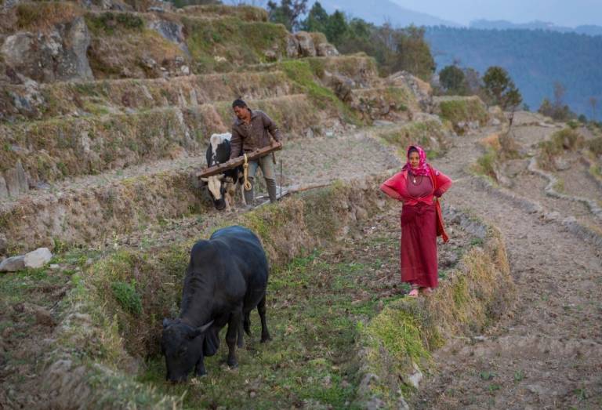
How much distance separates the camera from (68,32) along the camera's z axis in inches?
822

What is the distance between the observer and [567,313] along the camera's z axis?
11.3 m

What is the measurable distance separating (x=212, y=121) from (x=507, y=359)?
12.5 meters

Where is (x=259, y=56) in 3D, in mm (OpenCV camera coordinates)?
(-2394, -8501, 33781)

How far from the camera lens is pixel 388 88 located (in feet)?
112

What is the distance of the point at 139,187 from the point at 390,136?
16.3m

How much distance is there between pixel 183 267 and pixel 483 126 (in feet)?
124

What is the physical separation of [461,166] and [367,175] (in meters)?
10.4

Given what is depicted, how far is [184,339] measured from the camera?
21.1ft

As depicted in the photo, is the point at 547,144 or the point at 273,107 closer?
the point at 273,107

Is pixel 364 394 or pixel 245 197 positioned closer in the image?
pixel 364 394

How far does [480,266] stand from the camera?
11.2m

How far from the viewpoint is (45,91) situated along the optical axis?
1602 cm

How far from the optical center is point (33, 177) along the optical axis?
502 inches

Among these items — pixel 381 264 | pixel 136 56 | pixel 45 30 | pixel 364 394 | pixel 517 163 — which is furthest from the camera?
pixel 517 163

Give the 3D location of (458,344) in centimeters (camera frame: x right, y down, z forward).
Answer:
(249, 220, 934)

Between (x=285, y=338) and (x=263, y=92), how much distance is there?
19.2m

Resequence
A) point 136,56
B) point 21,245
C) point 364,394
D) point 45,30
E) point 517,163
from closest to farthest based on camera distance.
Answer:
point 364,394 → point 21,245 → point 45,30 → point 136,56 → point 517,163

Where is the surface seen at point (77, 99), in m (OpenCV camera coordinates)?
(-6.37, -2.99, 16.84)

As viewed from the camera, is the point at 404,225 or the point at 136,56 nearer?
the point at 404,225

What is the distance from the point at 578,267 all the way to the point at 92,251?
36.8 ft

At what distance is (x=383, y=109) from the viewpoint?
32.0 m

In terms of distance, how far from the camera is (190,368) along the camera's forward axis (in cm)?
665
